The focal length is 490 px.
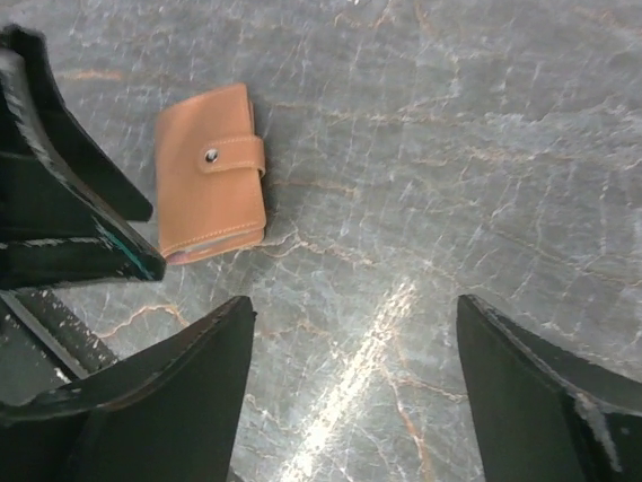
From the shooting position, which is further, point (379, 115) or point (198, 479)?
point (379, 115)

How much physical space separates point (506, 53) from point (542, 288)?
135mm

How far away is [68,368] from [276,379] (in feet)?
0.570

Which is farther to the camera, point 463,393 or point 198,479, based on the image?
point 463,393

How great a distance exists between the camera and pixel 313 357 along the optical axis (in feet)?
0.902

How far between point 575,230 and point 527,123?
65 millimetres

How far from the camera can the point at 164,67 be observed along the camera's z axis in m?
0.387

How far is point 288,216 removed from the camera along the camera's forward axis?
0.305 m

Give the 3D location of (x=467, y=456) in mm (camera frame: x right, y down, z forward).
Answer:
(71, 104, 228)

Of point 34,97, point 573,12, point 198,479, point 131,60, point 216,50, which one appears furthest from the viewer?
point 131,60

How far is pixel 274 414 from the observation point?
276 mm

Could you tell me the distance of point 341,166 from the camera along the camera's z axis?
298 millimetres

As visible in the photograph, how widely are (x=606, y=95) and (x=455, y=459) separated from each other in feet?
0.656

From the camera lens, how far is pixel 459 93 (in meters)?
0.276

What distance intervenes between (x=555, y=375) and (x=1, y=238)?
224 millimetres

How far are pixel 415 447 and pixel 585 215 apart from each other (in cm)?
14.3

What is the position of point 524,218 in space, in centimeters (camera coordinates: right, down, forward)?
(10.5, -1.2, 24.4)

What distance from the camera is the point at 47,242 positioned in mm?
227

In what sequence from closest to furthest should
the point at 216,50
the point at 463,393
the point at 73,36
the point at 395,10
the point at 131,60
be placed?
the point at 463,393 → the point at 395,10 → the point at 216,50 → the point at 131,60 → the point at 73,36

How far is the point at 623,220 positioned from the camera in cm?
22.4

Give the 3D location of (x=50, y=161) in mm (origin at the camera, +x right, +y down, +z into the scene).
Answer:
(-112, -33, 212)

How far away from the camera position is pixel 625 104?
0.774 ft

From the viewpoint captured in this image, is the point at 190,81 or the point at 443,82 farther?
the point at 190,81
